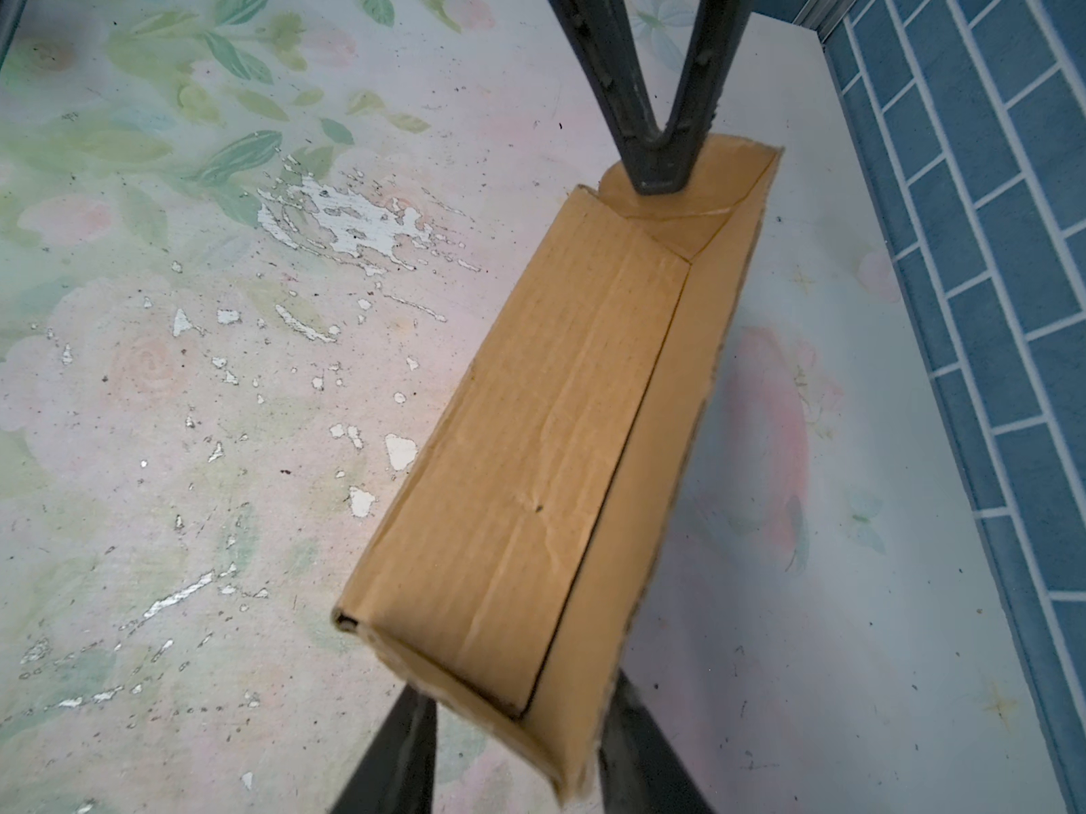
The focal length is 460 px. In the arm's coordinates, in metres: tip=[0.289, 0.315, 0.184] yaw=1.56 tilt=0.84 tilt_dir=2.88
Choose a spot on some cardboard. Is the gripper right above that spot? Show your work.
Cardboard: at (496, 583)
Going straight down, the gripper lands at: (496, 682)
Gap right in the picture ≈ 0.000 m
Gap up in the picture ≈ 0.020 m
Picture right, in the arm's axes = (cos(yaw), sin(yaw)) = (cos(1.56), sin(1.56)) = (0.011, 1.000)
Picture up, in the arm's axes = (-sin(yaw), cos(yaw)) = (-1.000, 0.011)
Move = gap right × picture right + gap up × picture up = 0.000 × (0.011, 1.000) + 0.020 × (-1.000, 0.011) = (-0.020, 0.000) m
Target = tip + move = (0.289, 0.315) + (-0.020, 0.000) = (0.269, 0.315) m
Distance to move = √((-0.020)² + 0.000²) = 0.02000 m
Lined up (within 0.02 m)? 0.02000 ≥ 0.02, so no
